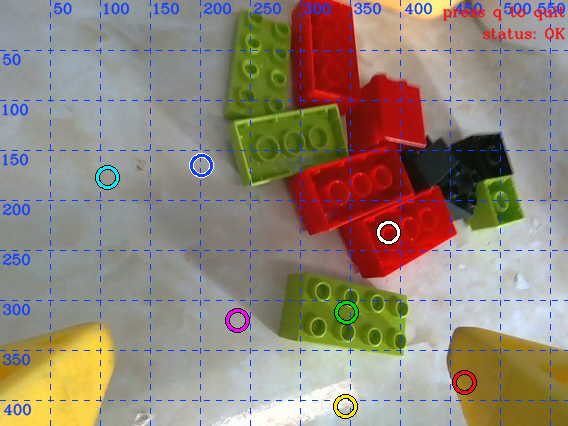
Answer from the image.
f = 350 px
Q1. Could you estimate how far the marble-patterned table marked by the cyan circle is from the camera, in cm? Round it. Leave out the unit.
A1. 15

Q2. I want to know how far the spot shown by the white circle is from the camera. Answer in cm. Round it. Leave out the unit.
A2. 19

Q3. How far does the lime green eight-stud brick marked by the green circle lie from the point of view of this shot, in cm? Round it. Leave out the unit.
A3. 17

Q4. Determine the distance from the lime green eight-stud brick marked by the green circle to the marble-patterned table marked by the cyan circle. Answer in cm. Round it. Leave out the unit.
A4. 13

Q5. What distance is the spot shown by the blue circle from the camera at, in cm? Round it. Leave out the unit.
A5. 17

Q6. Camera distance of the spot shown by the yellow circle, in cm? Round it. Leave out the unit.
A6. 18

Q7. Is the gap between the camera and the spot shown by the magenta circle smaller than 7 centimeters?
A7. no

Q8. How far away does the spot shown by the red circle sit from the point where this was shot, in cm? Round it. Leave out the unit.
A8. 9

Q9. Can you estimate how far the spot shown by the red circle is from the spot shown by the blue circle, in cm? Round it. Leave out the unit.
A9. 14

